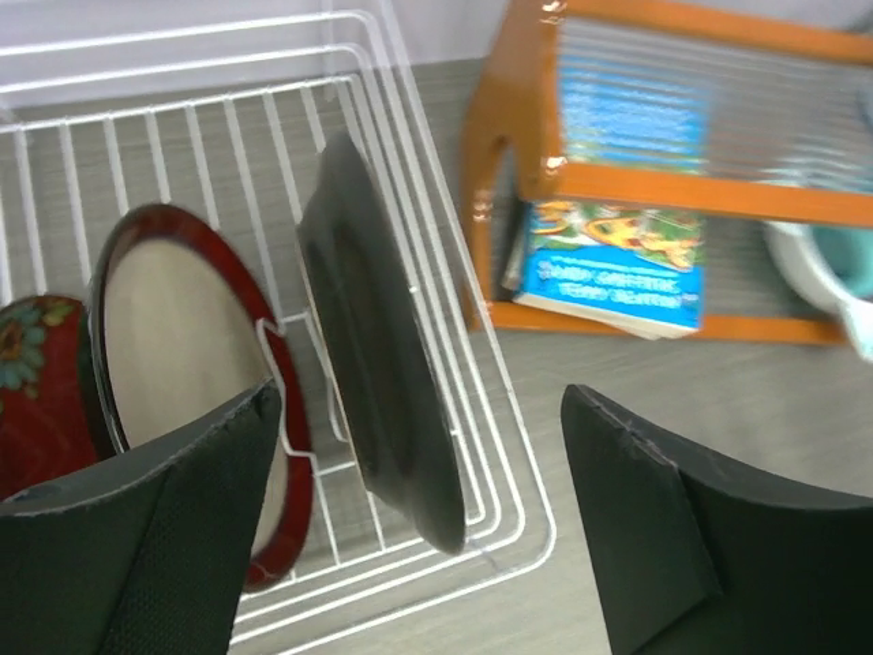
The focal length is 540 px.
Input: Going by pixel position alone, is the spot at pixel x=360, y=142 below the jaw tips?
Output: no
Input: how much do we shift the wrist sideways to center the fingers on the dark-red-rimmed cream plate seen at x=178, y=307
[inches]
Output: left by 5.4 inches
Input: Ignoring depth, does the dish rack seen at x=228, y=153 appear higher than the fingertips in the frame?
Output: yes
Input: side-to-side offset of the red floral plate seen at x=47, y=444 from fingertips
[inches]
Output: left by 7.8 inches
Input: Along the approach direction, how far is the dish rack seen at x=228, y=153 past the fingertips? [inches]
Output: 11.9 inches
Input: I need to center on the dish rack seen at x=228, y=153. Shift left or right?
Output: left
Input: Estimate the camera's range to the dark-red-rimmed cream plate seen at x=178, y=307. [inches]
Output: 11.4 inches
